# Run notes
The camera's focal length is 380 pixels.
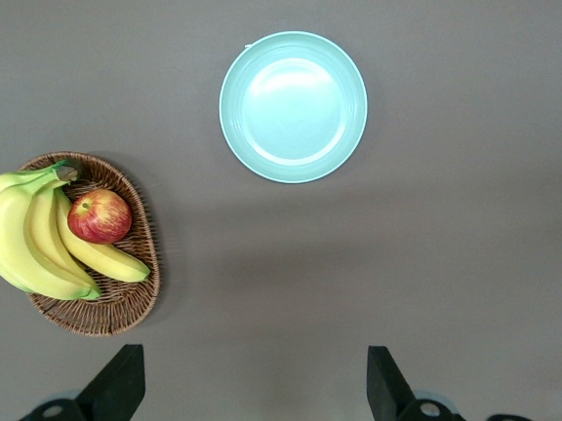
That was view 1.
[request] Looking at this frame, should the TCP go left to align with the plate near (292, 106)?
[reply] no
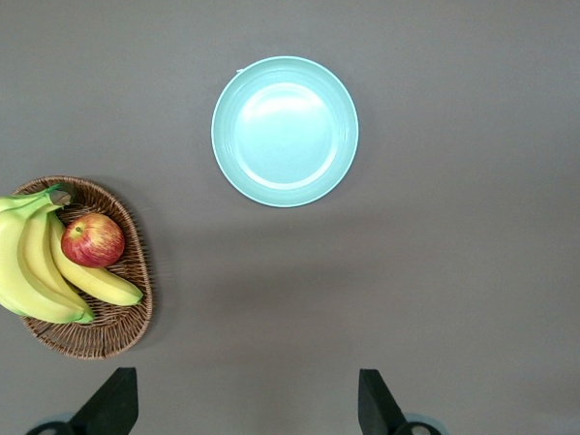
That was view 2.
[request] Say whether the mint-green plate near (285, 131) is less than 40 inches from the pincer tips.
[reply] yes
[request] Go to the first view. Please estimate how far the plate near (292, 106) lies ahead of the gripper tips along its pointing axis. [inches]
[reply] 14.8 inches
